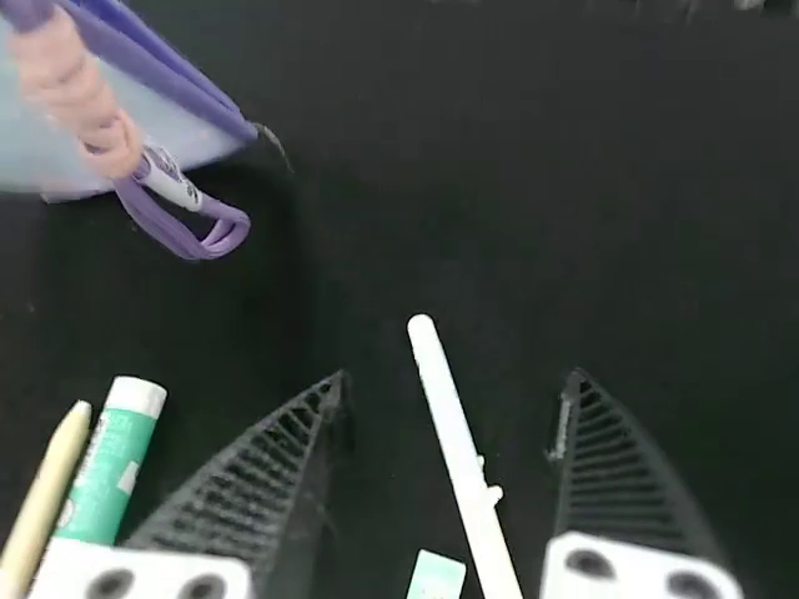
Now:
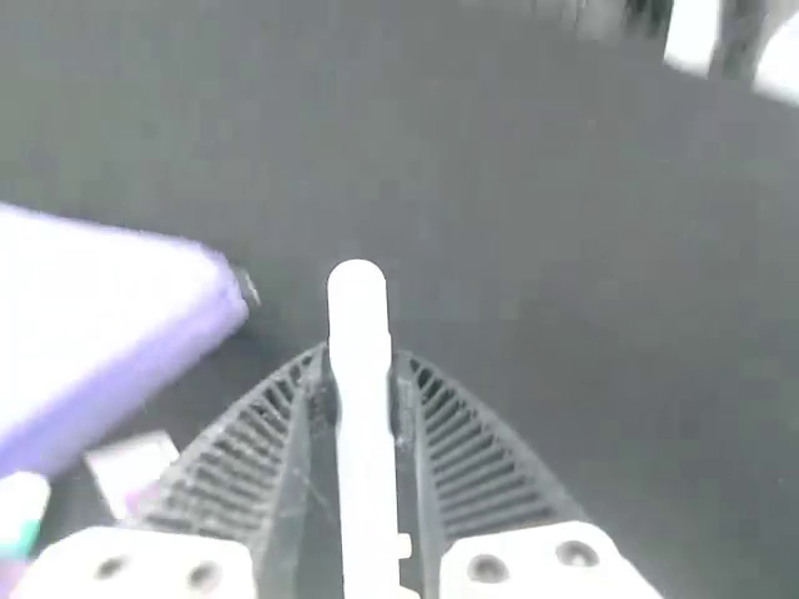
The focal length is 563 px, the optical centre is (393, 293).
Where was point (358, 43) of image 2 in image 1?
out of view
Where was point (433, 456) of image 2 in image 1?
on the gripper
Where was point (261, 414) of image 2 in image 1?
on the gripper
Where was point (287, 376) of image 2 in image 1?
on the gripper
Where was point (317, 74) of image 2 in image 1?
out of view
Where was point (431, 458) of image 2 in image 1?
on the gripper
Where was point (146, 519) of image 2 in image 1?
on the gripper
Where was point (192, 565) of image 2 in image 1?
on the gripper
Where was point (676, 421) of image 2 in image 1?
out of view
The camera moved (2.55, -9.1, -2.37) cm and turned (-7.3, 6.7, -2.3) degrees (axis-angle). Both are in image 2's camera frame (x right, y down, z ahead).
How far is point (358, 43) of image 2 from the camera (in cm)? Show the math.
Same point in image 1: out of view, so can't triangulate
Estimated depth ≈ 32.6 cm
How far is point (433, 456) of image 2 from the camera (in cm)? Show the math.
Same point in image 1: it moves with the camera, so can't triangulate
Estimated depth ≈ 10.2 cm
